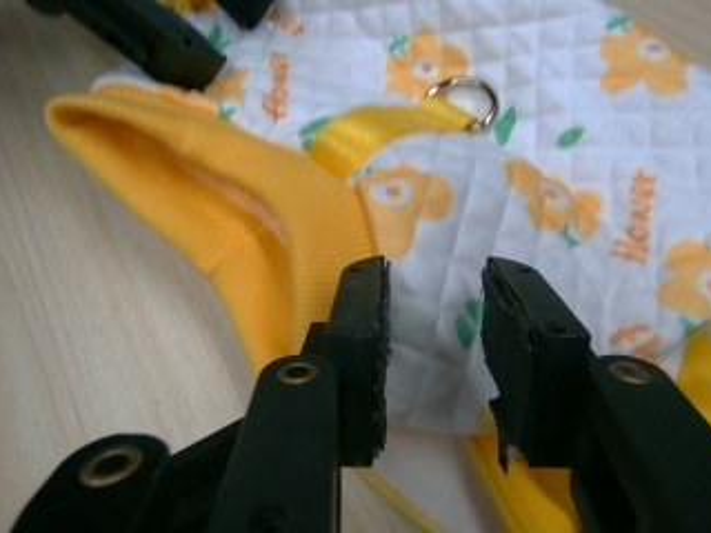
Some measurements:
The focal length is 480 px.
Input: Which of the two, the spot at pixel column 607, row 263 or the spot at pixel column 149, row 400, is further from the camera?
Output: That's the spot at pixel column 149, row 400.
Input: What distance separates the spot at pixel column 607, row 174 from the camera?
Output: The spot at pixel column 607, row 174 sits about 13.6 cm away.
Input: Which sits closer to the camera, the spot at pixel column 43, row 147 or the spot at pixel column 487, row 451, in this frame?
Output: Looks like the spot at pixel column 487, row 451.
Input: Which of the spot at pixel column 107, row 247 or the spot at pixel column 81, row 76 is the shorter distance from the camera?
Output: The spot at pixel column 107, row 247 is nearer the lens.
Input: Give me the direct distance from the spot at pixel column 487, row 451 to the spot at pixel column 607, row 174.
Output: It's about 8.6 cm.
